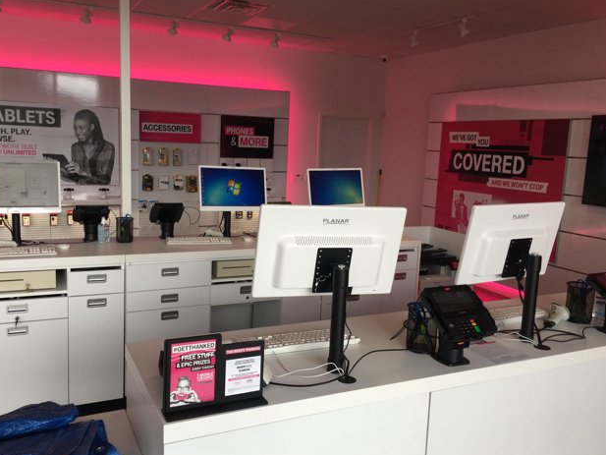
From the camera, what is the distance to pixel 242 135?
22.9 feet

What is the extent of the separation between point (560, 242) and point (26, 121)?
5716 mm

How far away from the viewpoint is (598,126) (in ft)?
17.0

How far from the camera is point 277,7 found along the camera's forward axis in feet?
18.0

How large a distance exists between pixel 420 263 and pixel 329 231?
318 centimetres

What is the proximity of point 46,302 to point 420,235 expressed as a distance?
3.50 meters

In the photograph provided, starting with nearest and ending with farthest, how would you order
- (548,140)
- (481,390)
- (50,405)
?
(50,405) → (481,390) → (548,140)

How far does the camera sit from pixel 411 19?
5737 millimetres

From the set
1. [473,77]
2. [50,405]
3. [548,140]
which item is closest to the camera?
[50,405]

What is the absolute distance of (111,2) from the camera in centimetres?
547

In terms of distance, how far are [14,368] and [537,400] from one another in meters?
2.93

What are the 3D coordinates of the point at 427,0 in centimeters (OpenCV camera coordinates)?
(112, -203, 499)

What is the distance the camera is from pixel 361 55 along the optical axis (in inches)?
320

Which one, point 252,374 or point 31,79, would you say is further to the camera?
point 31,79

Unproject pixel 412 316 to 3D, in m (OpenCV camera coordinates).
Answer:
(0.47, 0.38, 2.39)

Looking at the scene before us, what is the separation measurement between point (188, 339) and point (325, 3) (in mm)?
4365

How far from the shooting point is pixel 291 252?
209 centimetres

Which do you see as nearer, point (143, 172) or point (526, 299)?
point (526, 299)

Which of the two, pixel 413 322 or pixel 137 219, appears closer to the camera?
pixel 413 322

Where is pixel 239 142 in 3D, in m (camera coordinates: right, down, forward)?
(-0.80, -1.06, 7.00)

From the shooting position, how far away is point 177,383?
1686mm

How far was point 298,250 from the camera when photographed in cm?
209

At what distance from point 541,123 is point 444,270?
77.0 inches
